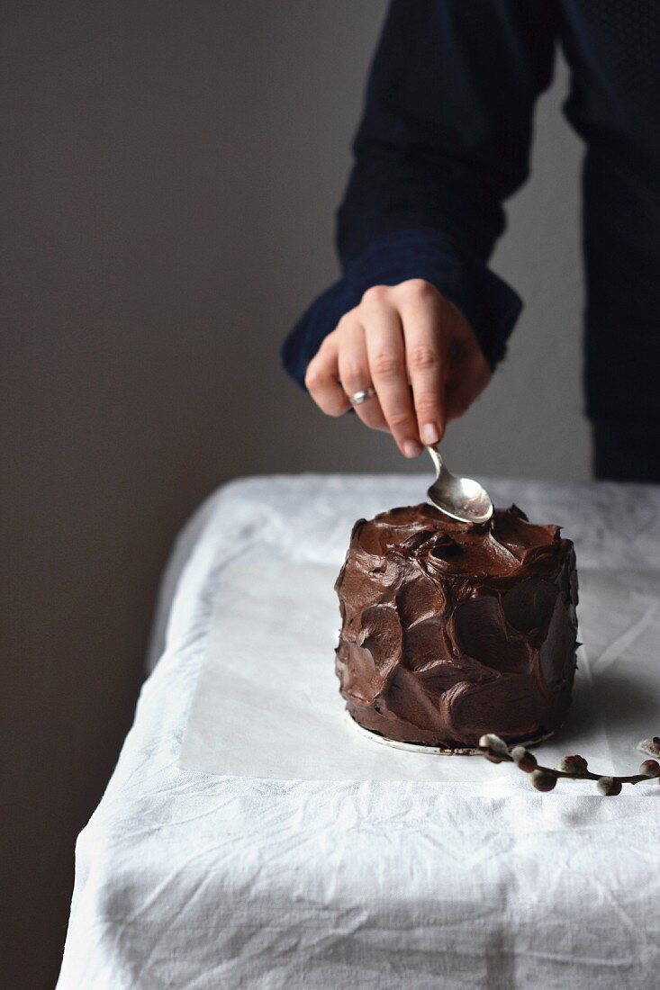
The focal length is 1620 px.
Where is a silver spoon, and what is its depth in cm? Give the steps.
Position in the image: (458, 494)
Endpoints: (426, 448), (486, 522)
Size in the image = √((486 - 426)² + (522 - 448)²) = 95 px
True size ≈ 5.6 cm
Distance from the camera = focal length · true size / size in the image = 1620 · 5.6 / 95 = 95.5 cm
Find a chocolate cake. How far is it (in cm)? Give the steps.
Position in the image: (456, 626)
Endpoints: (339, 601), (574, 651)
Size in the image = √((574 - 339)² + (651 - 601)²) = 240 px
True size ≈ 12.6 cm
Distance from the camera = focal length · true size / size in the image = 1620 · 12.6 / 240 = 85.0 cm
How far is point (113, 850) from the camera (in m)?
0.757
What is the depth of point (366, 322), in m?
0.999
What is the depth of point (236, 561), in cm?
109.0
